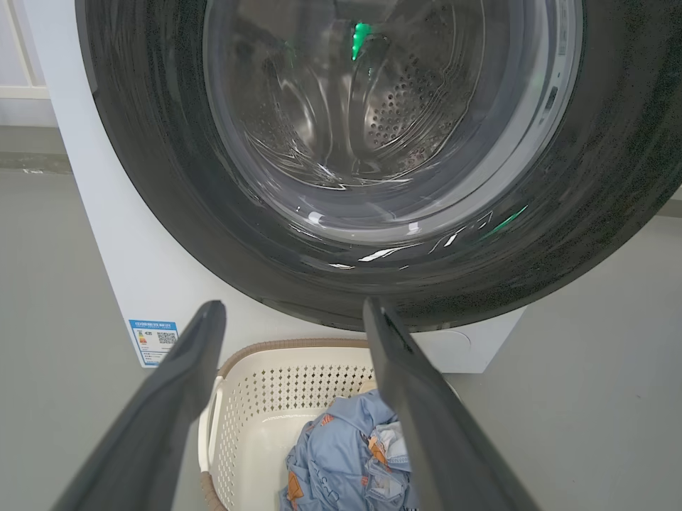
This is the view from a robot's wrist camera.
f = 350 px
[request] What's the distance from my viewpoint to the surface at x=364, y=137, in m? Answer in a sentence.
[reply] The surface at x=364, y=137 sits 0.412 m from the camera.
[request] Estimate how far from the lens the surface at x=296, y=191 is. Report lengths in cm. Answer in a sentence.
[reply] From where the picture was taken, the surface at x=296, y=191 is about 41.1 cm away.
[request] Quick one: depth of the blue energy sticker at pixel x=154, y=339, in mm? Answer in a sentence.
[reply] Looking through the camera, the blue energy sticker at pixel x=154, y=339 is about 499 mm away.
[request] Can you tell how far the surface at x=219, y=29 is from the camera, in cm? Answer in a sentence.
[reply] In this image, the depth of the surface at x=219, y=29 is roughly 29.5 cm.
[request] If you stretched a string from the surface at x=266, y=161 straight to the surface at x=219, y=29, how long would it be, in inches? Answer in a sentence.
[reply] The surface at x=266, y=161 and the surface at x=219, y=29 sit about 5.2 in from each other.
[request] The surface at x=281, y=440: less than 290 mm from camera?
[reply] no
